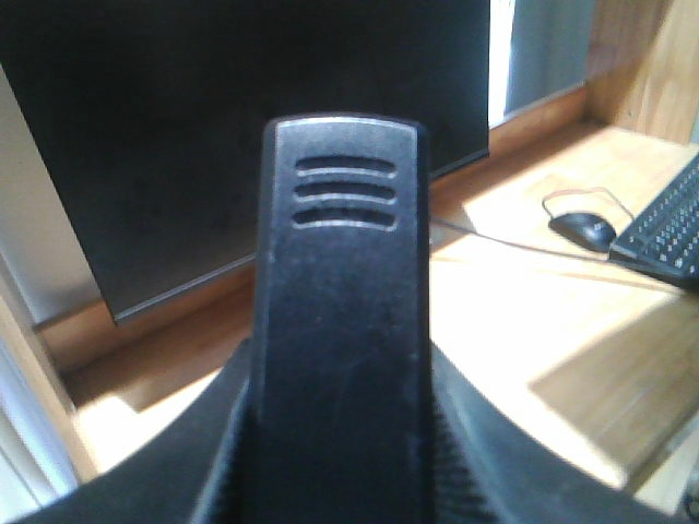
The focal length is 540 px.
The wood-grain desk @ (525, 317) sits 684 mm from the camera.
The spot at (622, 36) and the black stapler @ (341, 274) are 1134 mm apart.
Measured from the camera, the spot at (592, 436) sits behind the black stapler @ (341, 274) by 453 mm.
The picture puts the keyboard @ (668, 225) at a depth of 779 mm.
